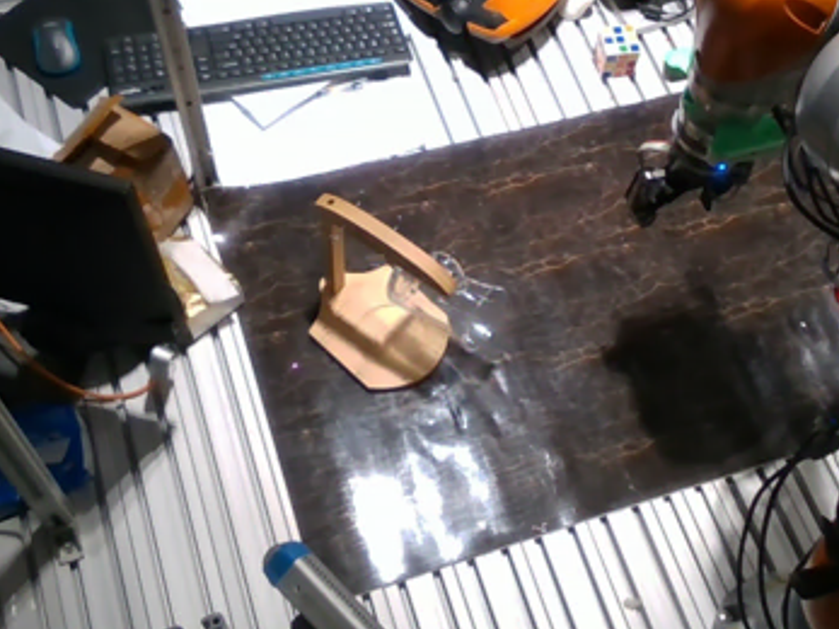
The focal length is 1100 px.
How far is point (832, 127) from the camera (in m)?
0.85
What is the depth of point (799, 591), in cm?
98.7
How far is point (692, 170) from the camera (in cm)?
120.2
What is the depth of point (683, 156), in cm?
119.6
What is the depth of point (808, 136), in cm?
89.3
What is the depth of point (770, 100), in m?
1.08
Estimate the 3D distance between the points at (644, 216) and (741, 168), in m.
0.12
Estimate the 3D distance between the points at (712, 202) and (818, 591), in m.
0.54
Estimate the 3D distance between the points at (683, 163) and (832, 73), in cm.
34.8
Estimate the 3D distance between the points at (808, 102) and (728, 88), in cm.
18.6
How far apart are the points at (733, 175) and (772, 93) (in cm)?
24.4
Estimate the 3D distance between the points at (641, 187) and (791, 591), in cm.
47.9
